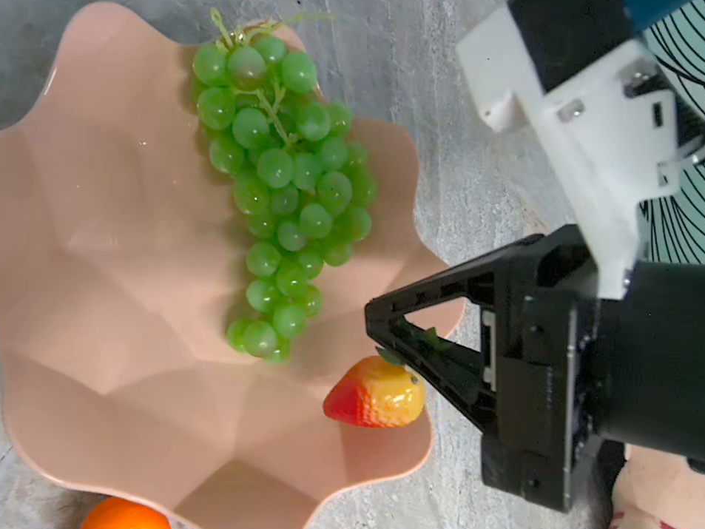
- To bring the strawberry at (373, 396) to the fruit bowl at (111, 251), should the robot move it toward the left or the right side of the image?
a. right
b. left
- b. left
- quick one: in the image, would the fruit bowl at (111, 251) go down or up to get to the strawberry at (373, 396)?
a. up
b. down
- b. down
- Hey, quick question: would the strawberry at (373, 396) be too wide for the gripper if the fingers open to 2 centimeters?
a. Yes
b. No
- a. Yes
